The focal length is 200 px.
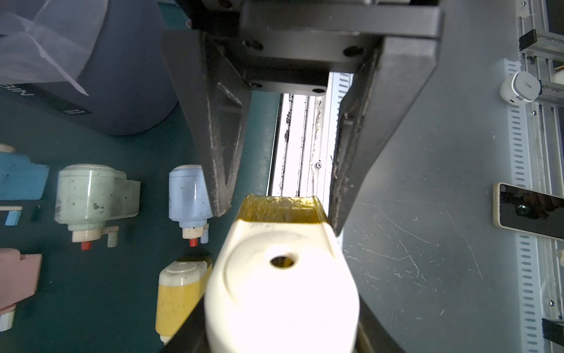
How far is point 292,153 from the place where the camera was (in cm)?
34.5

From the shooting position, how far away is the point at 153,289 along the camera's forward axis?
11.46 inches

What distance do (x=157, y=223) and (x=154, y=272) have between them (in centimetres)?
6.7

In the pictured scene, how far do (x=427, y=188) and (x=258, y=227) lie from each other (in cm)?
39.6

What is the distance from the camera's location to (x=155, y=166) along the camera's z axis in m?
0.317

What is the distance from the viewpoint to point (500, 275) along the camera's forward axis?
0.350 metres

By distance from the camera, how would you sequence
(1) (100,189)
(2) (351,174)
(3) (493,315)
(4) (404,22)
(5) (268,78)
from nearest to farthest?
(4) (404,22) → (2) (351,174) → (5) (268,78) → (1) (100,189) → (3) (493,315)

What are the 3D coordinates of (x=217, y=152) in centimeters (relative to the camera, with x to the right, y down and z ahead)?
(-2.9, -0.8, 9.3)

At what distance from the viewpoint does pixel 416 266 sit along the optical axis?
1.101 ft

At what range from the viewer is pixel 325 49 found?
0.078m

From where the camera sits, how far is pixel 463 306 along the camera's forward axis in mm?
335

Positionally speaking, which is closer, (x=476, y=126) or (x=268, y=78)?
(x=268, y=78)

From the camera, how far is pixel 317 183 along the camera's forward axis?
1.112 ft

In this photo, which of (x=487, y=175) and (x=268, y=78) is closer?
(x=268, y=78)

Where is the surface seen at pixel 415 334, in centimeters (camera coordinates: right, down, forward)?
(22.2, 24.9, 32.0)

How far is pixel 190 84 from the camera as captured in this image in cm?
8.4

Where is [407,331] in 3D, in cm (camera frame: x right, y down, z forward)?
(20.9, 24.5, 31.9)

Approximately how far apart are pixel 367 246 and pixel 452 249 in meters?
0.158

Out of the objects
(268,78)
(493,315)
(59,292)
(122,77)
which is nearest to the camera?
(268,78)

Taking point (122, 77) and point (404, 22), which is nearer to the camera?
point (404, 22)

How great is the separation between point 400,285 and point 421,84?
0.363 metres

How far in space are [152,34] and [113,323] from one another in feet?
1.189

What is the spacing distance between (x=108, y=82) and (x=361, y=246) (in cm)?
39.3
